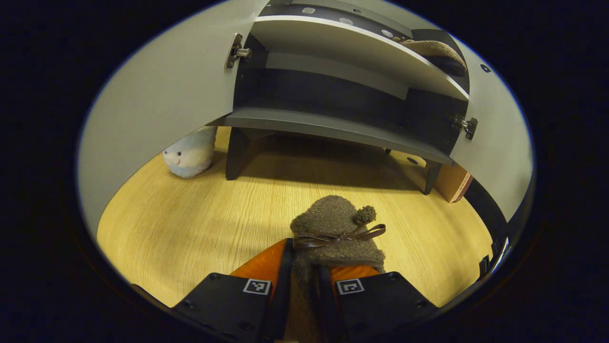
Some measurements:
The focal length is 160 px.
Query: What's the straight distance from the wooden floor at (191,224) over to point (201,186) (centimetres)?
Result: 8.8 centimeters
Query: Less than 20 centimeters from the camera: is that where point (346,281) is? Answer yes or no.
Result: Yes
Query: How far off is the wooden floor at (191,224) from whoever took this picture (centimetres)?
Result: 15.8 centimeters
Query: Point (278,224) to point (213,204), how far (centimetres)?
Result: 10.5 centimeters
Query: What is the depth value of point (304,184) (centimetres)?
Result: 27.6 centimeters
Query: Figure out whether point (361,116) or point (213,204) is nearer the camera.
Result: Point (213,204)
